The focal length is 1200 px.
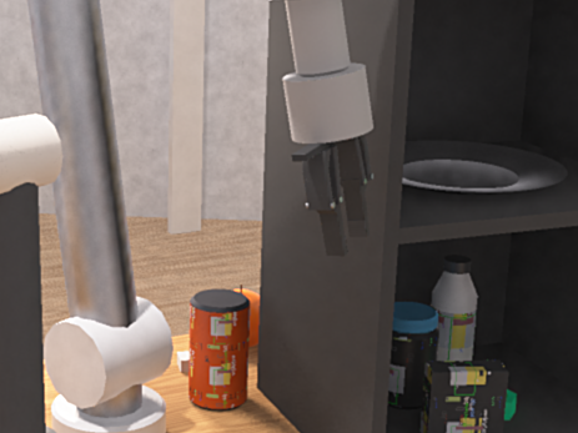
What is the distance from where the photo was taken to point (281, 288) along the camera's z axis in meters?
1.289

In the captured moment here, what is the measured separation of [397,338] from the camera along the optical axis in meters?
1.283

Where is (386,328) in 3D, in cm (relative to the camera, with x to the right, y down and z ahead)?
(8.8, 10.2, 109.8)

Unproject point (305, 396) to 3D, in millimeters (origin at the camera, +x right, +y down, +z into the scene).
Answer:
(17, 187, 1256)

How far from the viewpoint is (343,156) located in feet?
3.321

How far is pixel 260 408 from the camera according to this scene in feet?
4.355

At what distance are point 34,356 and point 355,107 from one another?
32.2 cm

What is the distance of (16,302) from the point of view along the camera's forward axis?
0.922 metres

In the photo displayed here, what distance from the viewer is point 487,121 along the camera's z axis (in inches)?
55.40

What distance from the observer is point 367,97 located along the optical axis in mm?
969

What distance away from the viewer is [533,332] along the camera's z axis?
1442 mm

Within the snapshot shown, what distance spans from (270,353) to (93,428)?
234 mm

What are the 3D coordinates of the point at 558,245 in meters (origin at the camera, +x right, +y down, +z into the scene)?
(0.304, 0.032, 1.384)

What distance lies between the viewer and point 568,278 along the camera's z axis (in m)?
1.373

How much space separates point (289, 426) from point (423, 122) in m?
0.373
